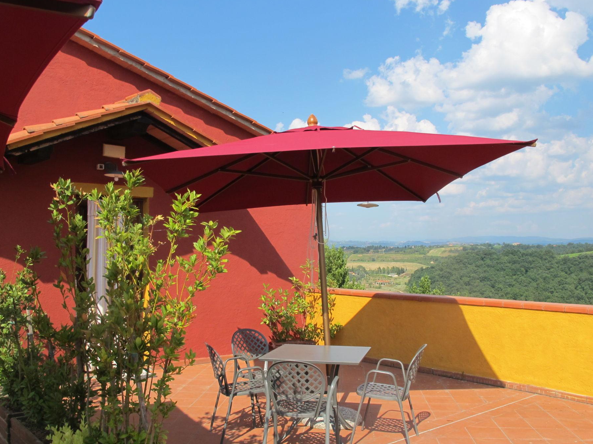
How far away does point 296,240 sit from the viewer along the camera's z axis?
8607mm

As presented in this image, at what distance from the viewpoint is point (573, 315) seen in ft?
18.5

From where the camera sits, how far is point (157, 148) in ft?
23.4

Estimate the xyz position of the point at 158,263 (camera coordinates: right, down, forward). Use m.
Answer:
(-0.81, 0.24, 2.93)

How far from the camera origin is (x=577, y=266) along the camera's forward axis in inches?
626

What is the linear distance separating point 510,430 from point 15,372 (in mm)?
4421

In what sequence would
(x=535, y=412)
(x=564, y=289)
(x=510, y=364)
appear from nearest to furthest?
(x=535, y=412), (x=510, y=364), (x=564, y=289)

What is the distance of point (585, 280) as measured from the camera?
47.3 ft

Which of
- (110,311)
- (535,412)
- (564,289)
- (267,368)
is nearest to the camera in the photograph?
(110,311)

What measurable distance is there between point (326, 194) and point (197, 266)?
8.48 ft

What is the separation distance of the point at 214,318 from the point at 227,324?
0.84 ft

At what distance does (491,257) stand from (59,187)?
1902 cm

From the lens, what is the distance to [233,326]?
7747 millimetres

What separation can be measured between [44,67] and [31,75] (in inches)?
3.3

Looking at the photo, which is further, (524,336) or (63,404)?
(524,336)

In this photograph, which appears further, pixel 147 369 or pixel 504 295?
pixel 504 295

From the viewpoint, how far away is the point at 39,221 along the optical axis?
6015mm

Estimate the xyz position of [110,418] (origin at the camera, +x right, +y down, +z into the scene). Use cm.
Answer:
(-107, 114, 286)

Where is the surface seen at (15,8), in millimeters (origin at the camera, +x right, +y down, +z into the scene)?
(-979, -746, 1749)

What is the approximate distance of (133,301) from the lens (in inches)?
109

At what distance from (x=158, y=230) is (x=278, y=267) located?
305 centimetres

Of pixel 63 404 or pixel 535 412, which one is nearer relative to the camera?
pixel 63 404

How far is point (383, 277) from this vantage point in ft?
101
